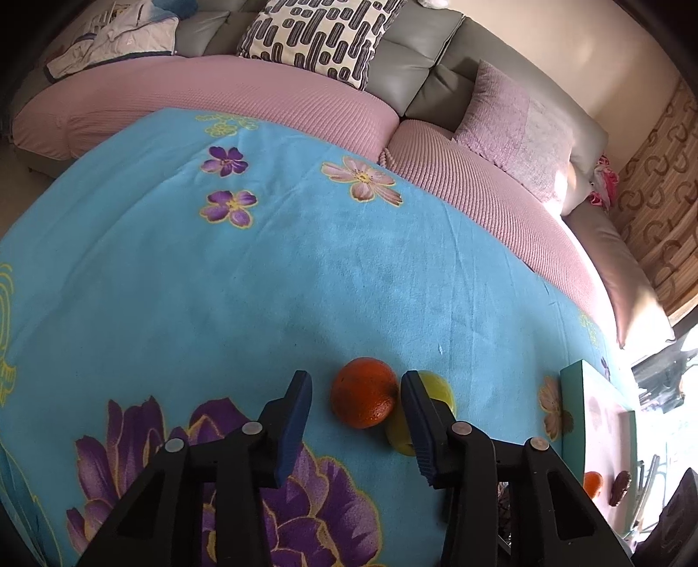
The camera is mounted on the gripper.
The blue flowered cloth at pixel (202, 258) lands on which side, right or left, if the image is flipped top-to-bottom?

Left.

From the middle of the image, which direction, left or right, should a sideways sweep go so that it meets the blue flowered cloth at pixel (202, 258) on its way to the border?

Left.

